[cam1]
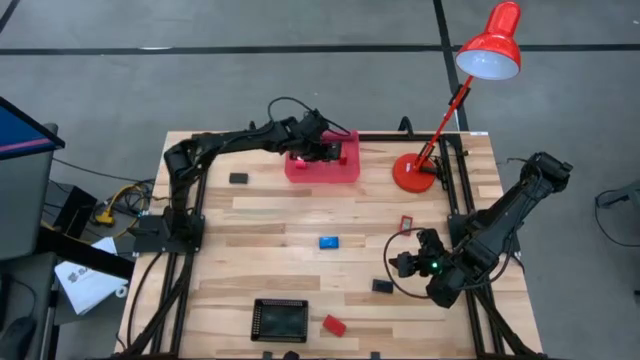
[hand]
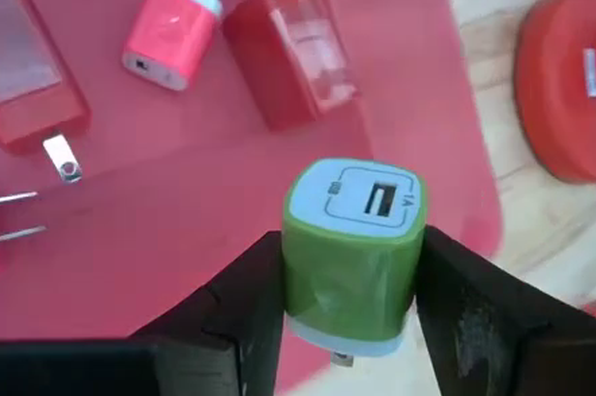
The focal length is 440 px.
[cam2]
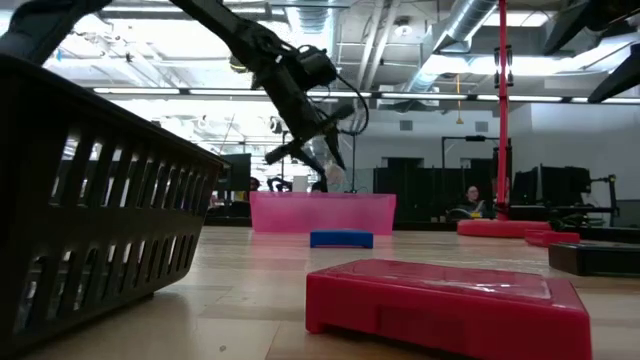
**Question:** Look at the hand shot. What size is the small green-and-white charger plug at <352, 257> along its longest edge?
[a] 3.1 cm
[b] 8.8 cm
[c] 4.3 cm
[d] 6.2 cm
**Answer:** c

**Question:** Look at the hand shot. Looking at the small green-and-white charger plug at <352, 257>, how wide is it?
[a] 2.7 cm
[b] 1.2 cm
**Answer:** a

